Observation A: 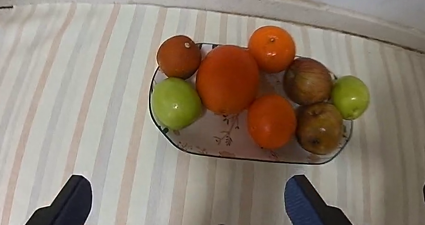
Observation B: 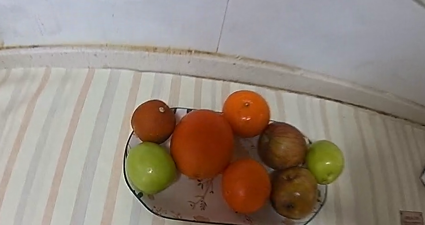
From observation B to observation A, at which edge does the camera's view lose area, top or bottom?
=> top
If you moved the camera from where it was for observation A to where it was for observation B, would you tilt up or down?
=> up
